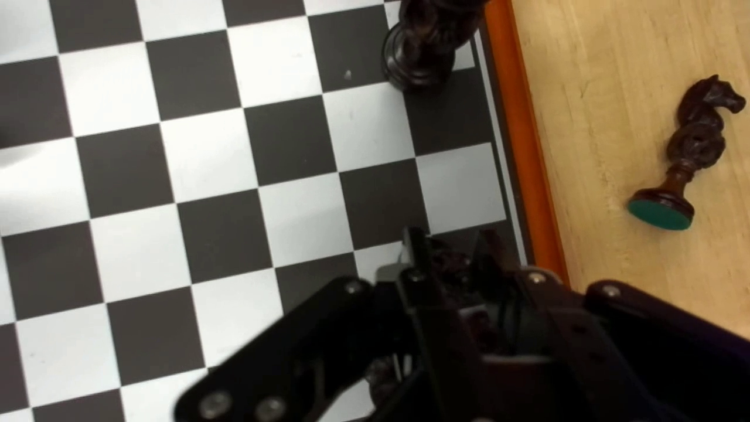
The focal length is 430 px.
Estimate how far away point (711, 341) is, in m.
0.10
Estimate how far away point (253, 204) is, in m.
0.21
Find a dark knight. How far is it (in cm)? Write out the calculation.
Pixel: (698, 140)
Edges: (652, 225), (728, 82)
Size in pixels = √((728 − 652)² + (225 − 82)²) = 162 px
Physical size ≈ 9.1 cm
Distance from the camera = focal length × physical size ÷ size in pixels = 430 × 9.1 ÷ 162 = 24.2 cm
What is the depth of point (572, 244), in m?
0.24
